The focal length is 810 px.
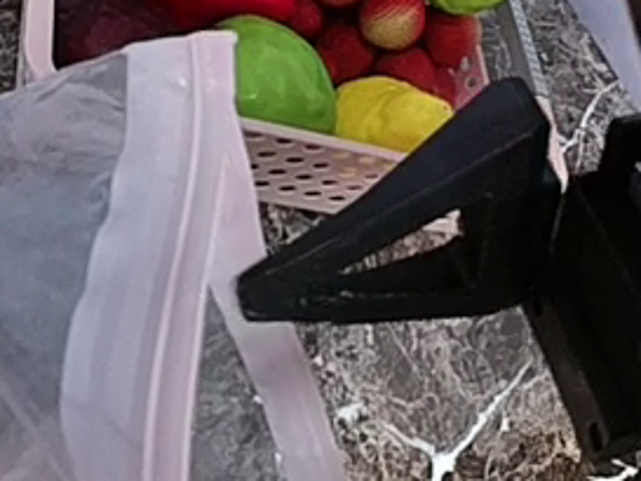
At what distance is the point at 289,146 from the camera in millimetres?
347

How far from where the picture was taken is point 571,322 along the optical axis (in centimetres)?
18.8

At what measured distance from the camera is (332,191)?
40.3 centimetres

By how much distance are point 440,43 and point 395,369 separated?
18.8cm

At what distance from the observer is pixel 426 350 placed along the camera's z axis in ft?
1.457

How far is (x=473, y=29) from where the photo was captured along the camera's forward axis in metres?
0.463

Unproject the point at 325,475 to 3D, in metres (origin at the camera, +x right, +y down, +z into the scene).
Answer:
(0.002, 0.056, 0.189)

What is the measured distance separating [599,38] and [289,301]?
26.46 inches

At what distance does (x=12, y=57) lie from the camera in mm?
362

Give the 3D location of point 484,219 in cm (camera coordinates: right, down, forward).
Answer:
(3.8, -0.5, 18.5)

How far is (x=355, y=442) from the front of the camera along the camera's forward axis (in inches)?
15.64

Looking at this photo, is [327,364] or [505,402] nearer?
[327,364]

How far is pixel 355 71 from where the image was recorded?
43.4cm

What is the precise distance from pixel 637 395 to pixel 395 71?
0.981 ft

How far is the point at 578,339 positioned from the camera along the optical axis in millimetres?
186

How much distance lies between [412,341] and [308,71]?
162 mm

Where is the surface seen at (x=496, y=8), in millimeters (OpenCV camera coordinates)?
(112, -141, 479)

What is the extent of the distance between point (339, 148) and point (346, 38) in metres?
0.108

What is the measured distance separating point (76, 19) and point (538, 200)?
8.49 inches
